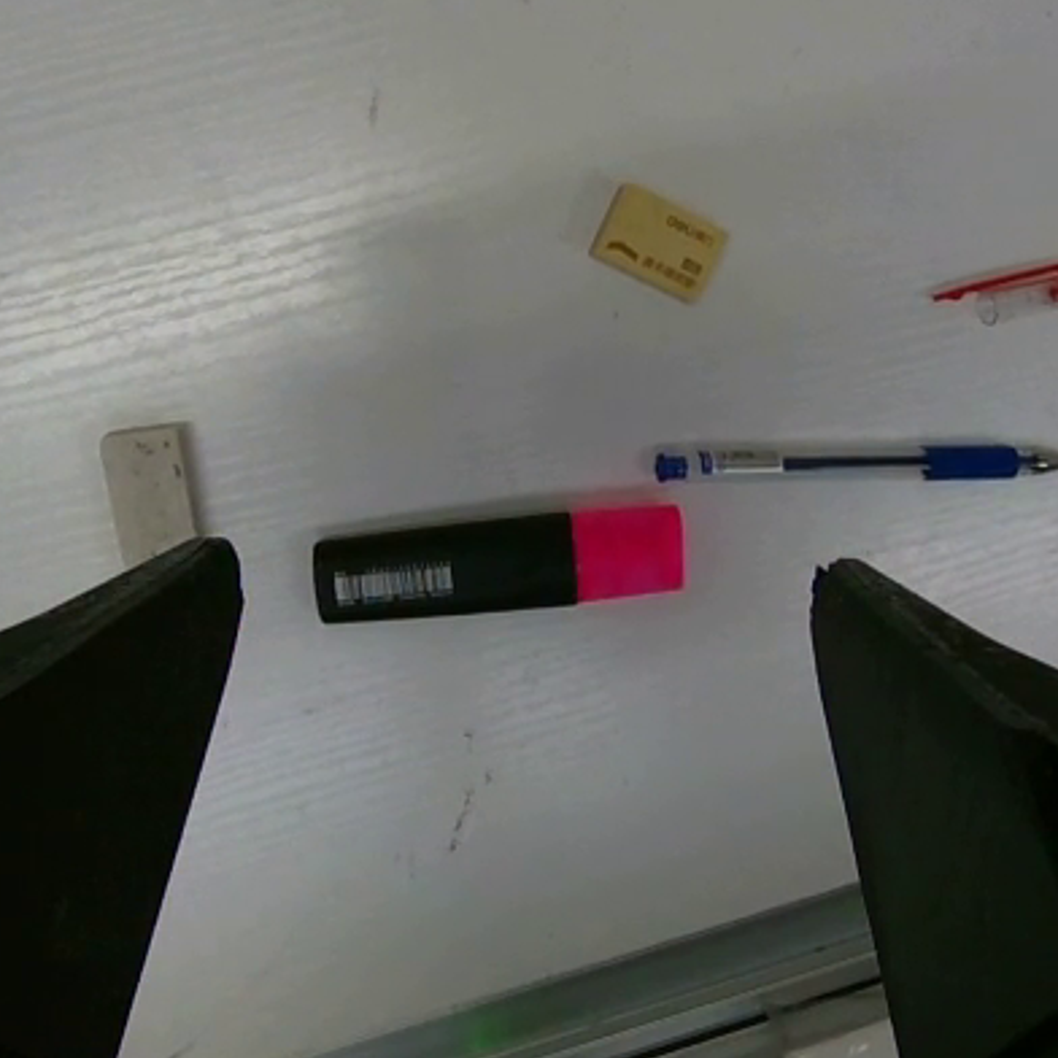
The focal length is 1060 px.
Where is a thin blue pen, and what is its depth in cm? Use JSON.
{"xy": [859, 460], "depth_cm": 32.1}
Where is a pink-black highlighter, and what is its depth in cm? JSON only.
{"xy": [495, 565], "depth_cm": 29.8}
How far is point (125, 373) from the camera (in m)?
0.287
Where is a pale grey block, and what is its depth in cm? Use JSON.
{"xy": [152, 487], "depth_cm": 28.4}
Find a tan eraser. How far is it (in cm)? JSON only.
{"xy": [659, 241], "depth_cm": 29.2}
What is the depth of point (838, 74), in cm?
30.4
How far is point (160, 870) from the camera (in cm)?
12.5
